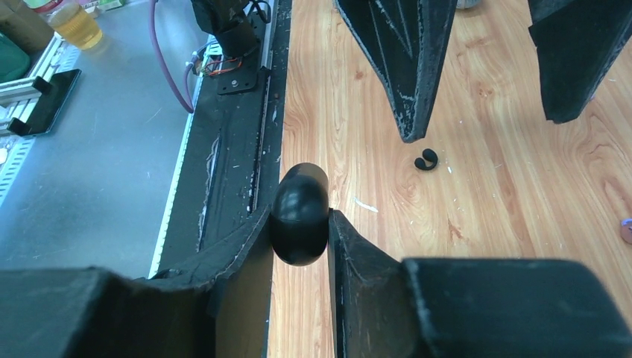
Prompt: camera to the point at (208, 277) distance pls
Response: ~7.1 cm

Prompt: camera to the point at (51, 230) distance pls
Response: ~48.4 cm

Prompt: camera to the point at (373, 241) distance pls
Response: ~35.6 cm

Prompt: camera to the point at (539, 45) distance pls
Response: ~17.2 cm

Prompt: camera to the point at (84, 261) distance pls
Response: ~44.1 cm

